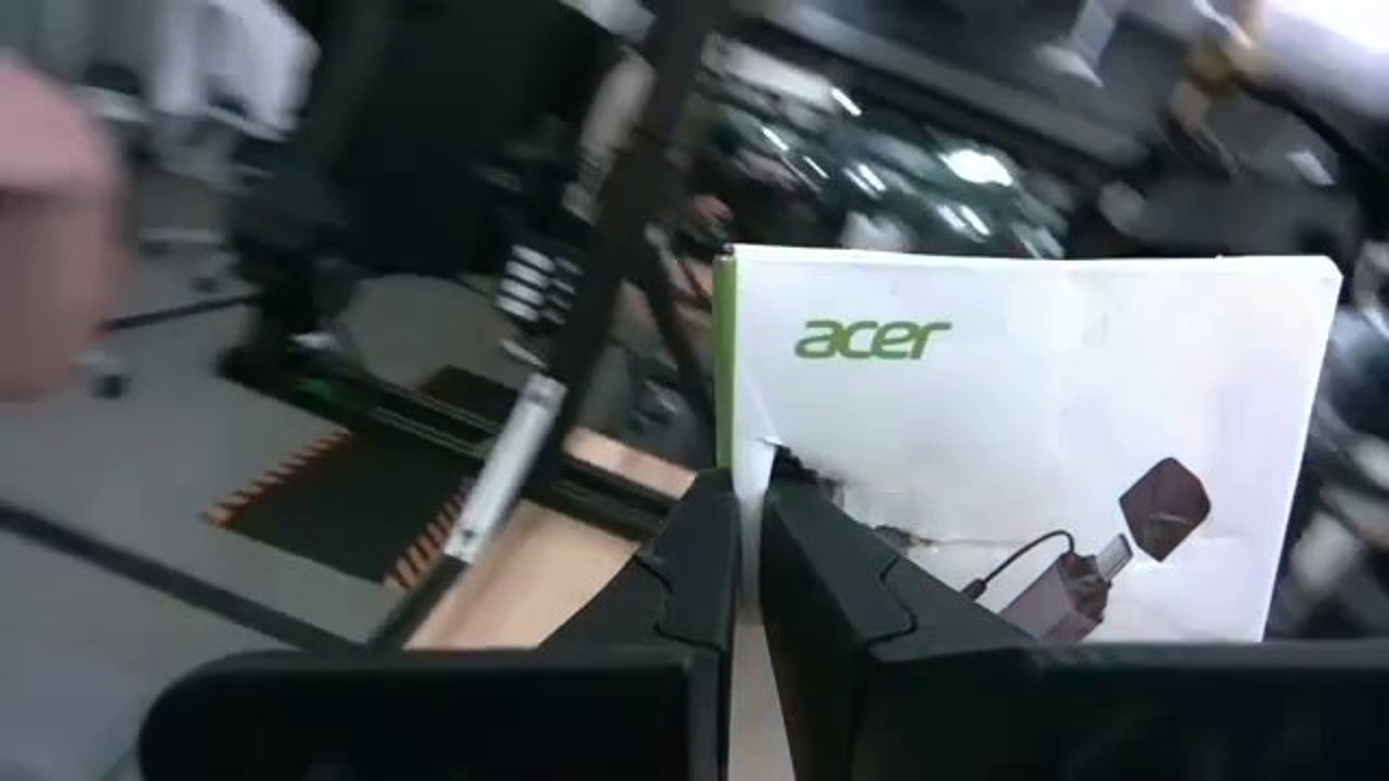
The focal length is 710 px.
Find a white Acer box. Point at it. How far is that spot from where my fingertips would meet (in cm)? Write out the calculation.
Where the fingertips would meet: at (758, 506), depth ≈ 10.9 cm
White Acer box: at (1045, 411), depth ≈ 10.5 cm
Forward = object depth - fingertip depth = 10.5 - 10.9 = -0.4 cm
Right of the fingertips ≈ 4.2 cm
Down from the fingertips ≈ -1.5 cm
Distance = sqrt(forward^2 + right^2 + down^2) = sqrt((-0.4)^2 + 4.2^2 + (-1.5)^2) = 4.5 cm
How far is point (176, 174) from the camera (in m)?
2.850
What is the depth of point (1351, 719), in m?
0.036
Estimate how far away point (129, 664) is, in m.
1.250
